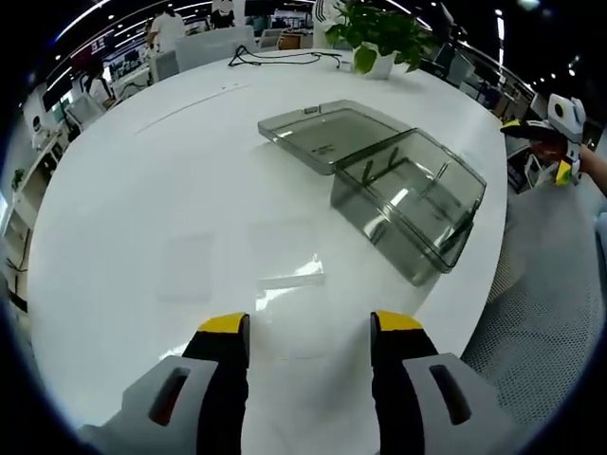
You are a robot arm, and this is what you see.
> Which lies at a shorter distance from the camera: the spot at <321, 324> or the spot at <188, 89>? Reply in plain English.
Should be the spot at <321, 324>.
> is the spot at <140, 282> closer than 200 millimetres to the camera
yes
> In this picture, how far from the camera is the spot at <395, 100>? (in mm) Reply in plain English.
Its depth is about 385 millimetres.
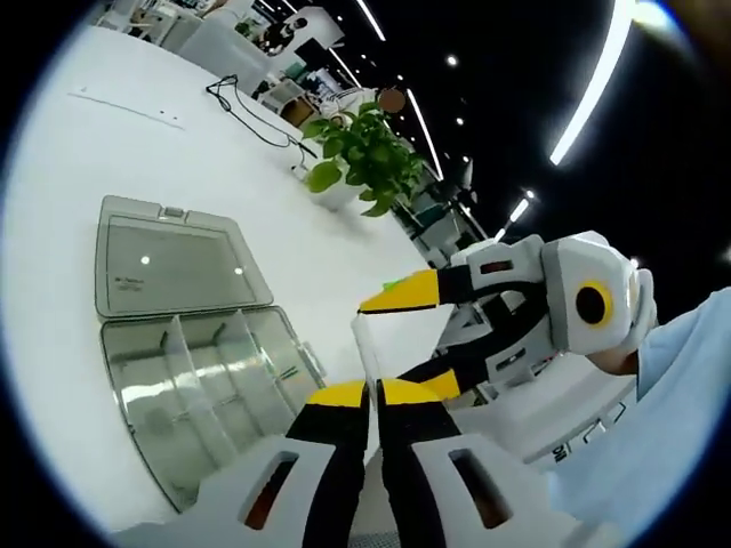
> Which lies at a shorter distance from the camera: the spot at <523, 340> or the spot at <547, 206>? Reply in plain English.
Should be the spot at <523, 340>.
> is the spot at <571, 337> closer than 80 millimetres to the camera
no
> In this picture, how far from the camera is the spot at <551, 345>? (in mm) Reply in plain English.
Its depth is about 132 millimetres.
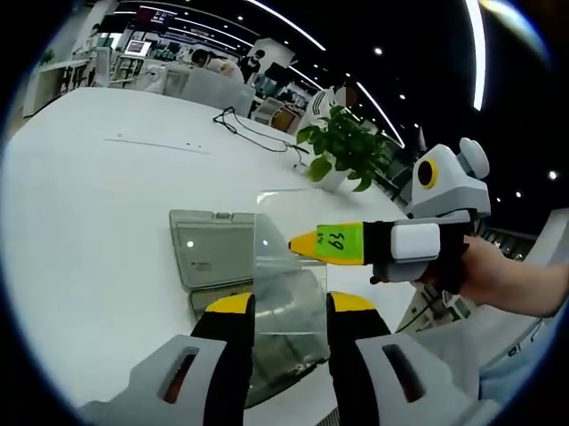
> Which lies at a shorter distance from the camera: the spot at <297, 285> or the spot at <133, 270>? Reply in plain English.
Should be the spot at <297, 285>.
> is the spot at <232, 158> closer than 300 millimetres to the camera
no
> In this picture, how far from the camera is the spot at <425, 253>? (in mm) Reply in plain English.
Its depth is about 85 millimetres.
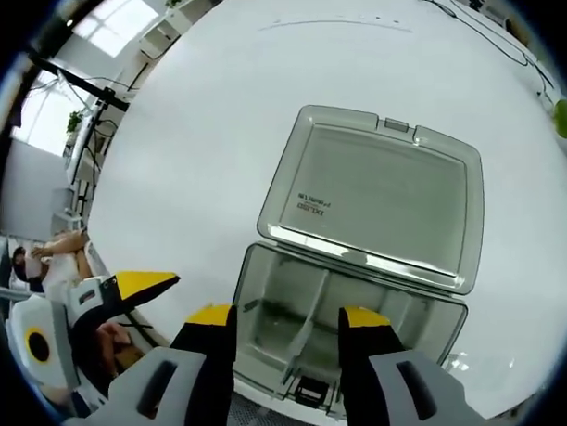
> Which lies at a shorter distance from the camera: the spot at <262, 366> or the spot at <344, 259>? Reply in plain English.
Should be the spot at <344, 259>.
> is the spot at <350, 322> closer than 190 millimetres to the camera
yes
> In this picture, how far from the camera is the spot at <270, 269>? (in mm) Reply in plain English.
Its depth is about 168 millimetres.
